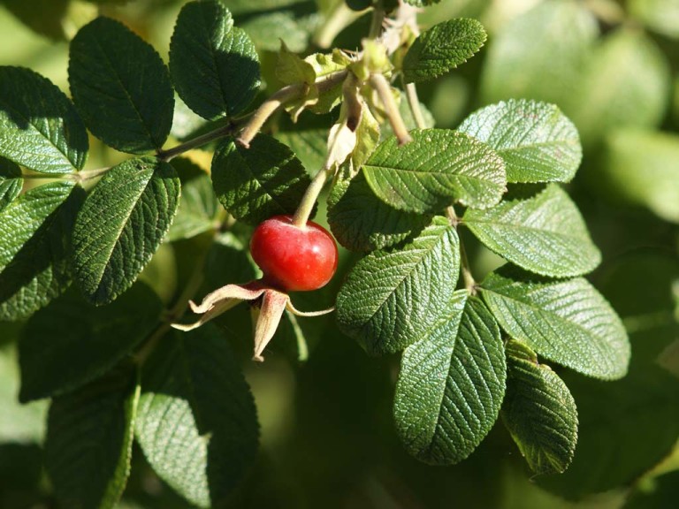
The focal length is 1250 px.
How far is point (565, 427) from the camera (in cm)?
31.6
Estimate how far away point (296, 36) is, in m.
0.417
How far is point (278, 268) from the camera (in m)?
0.300
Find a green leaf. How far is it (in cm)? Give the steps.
Location: (452, 383)
Opposite edges: (429, 461), (476, 299)
Size in the image = sqrt((476 - 429)**2 + (461 - 299)**2) = 169 px
Real size ~ 4.3 cm
Distance from the camera = focal length * real size / size in the image = 1250 * 4.3 / 169 = 31.8 cm
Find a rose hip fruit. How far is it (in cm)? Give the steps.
Location: (293, 254)
Opposite edges: (252, 237), (334, 270)
Size in the image = sqrt((334 - 252)**2 + (270 - 237)**2) = 88 px
Real size ~ 2.1 cm
Distance from the camera = focal length * real size / size in the image = 1250 * 2.1 / 88 = 29.8 cm
